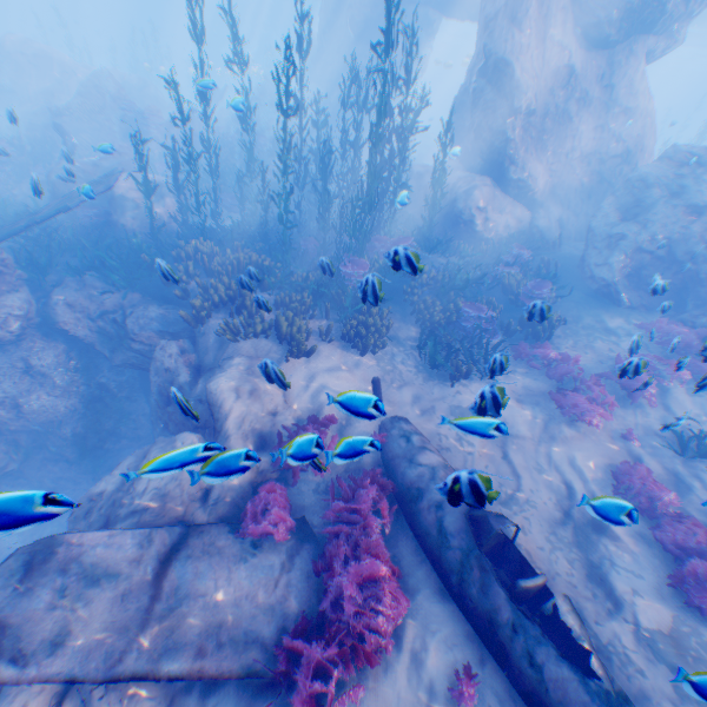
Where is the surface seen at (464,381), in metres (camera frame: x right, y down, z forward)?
(3.14, 0.79, 10.60)

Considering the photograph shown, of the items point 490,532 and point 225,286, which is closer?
point 490,532

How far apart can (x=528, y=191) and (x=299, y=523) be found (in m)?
16.2

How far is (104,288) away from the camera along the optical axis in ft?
39.2

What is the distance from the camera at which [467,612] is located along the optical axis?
5482 mm

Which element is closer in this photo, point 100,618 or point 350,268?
point 100,618

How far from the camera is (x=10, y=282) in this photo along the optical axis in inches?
453

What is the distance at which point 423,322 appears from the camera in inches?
466

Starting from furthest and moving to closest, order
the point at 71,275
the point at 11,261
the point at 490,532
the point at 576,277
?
the point at 576,277
the point at 71,275
the point at 11,261
the point at 490,532

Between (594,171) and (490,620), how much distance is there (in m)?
19.0

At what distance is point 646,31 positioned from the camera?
15812mm

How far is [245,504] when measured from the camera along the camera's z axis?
645 cm

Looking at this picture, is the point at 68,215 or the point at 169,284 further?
the point at 68,215

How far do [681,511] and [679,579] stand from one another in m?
2.17

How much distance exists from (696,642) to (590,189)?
57.7 feet

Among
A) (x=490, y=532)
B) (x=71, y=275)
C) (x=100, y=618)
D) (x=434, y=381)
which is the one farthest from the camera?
(x=71, y=275)

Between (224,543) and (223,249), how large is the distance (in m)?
10.5

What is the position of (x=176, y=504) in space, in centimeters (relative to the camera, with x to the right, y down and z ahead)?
(-317, 272, 670)

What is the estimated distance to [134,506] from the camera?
681 cm

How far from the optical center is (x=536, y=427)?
9288mm

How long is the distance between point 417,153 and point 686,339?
32063mm

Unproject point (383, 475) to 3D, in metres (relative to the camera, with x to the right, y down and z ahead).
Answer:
(0.62, 2.51, 7.68)

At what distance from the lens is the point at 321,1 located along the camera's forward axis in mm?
48985
